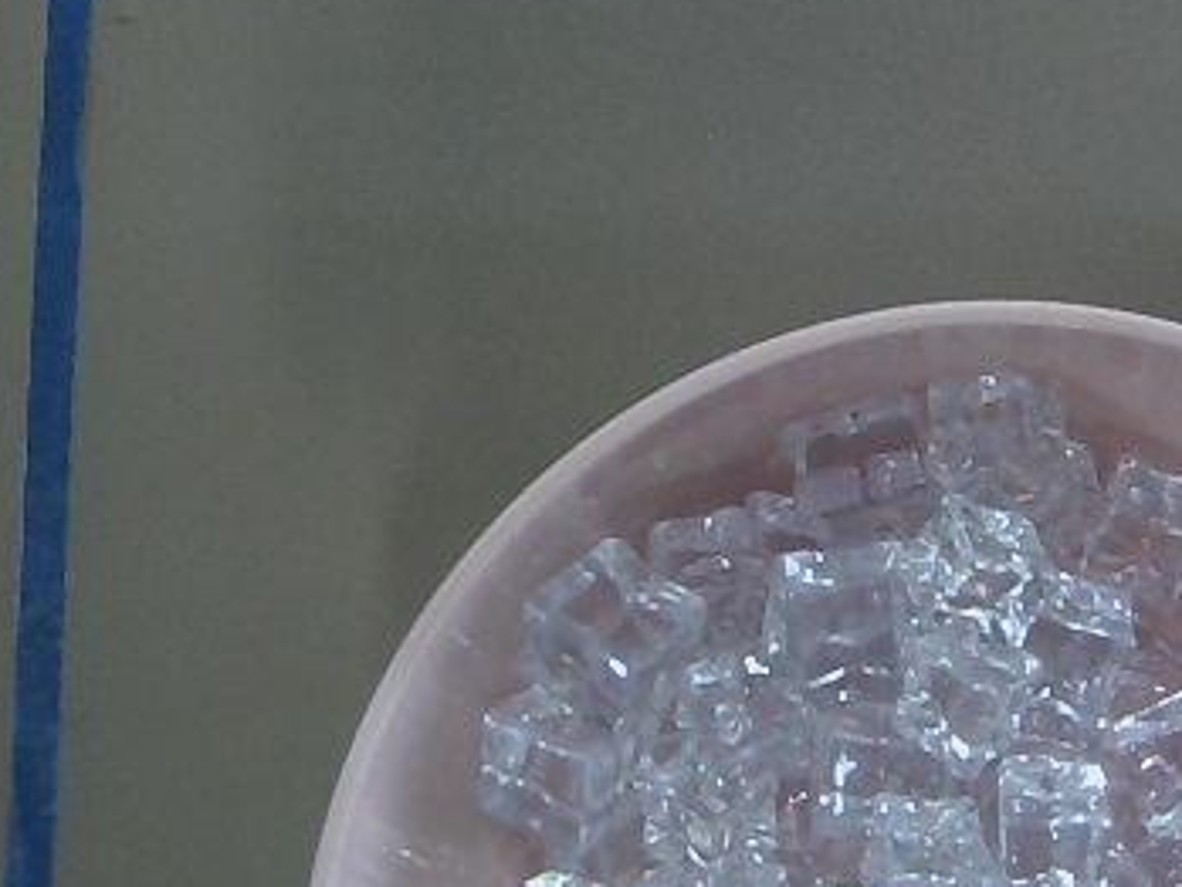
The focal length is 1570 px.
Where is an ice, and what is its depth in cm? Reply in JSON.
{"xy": [614, 621], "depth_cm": 27.1}
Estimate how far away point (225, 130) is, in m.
0.335
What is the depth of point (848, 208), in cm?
33.2
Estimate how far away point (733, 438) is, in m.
0.256
